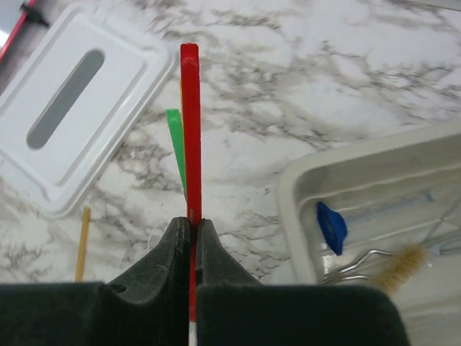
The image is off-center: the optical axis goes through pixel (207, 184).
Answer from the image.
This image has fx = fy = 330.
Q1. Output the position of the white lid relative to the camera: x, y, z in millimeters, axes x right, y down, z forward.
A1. (-166, -151, 466)

